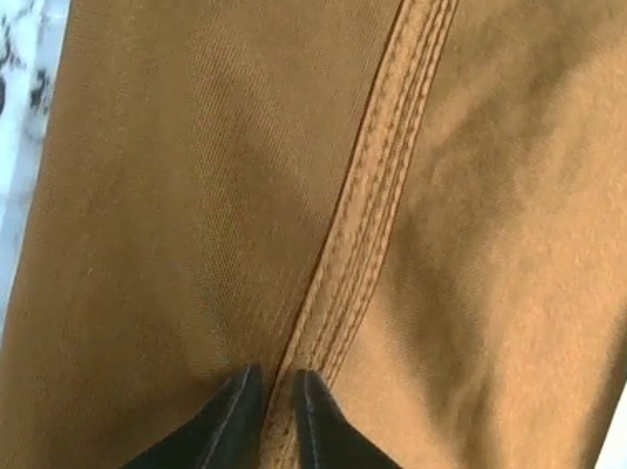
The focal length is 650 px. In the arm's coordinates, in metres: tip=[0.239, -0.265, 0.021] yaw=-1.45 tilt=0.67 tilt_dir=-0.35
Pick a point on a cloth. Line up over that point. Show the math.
Cloth: pixel (388, 146)
Where the gripper would land: (263, 374)
Error right in the image: about 0.030 m
Error up in the image: about 0.053 m
Image right, in the arm's axes = (cos(yaw), sin(yaw)) = (cos(-1.45), sin(-1.45)) = (0.121, -0.993)
Image up, in the arm's axes = (-sin(yaw), cos(yaw)) = (0.993, 0.121)
Move = error right * image right + error up * image up = 0.030 * (0.121, -0.993) + 0.053 * (0.993, 0.121) = (0.056, -0.023) m
New position = tip + move = (0.239, -0.265) + (0.056, -0.023) = (0.295, -0.288) m
Length of the move = sqrt(0.056^2 + (-0.023)^2) = 0.061 m
Lined up to begin with (within 0.02 m)? 0.061 >= 0.02, so no
